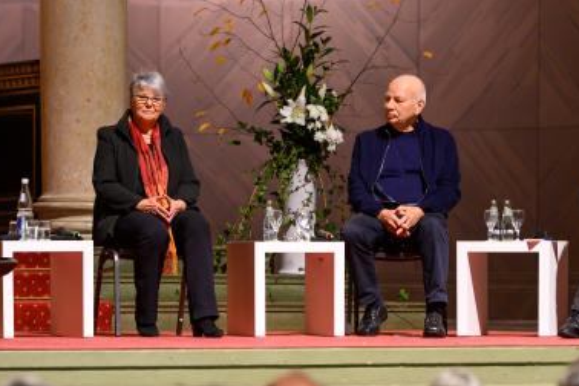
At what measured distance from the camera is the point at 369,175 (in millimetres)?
13912

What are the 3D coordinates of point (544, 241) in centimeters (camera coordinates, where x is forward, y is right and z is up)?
(1346, 117, -22)

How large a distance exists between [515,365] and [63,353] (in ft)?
5.94

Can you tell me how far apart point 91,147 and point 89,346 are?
18.6ft

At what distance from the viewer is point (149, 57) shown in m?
21.9

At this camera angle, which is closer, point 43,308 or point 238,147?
point 43,308

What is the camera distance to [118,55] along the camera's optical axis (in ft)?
56.6

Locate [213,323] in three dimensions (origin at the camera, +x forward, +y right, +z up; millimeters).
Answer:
(13016, -338, -583)

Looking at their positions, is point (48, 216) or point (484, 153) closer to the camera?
point (48, 216)

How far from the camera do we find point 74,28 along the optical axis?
17089 millimetres

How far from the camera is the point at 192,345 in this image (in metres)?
11.6

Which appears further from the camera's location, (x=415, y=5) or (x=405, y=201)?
(x=415, y=5)

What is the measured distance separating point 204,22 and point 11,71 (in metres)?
4.03

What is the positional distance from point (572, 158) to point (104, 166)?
24.8ft

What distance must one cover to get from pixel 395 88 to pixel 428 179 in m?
0.56

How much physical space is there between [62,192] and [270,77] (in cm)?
222

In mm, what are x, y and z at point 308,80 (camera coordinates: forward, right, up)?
(15318, 100, 589)

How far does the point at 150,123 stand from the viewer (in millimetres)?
13667

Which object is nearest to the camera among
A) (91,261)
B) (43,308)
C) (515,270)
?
(91,261)

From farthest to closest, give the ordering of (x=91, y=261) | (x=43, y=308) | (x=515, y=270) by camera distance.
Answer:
(x=515, y=270) → (x=43, y=308) → (x=91, y=261)

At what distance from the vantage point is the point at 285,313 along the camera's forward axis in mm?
16383

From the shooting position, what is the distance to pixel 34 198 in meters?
18.2

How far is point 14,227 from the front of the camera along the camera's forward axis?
13420mm
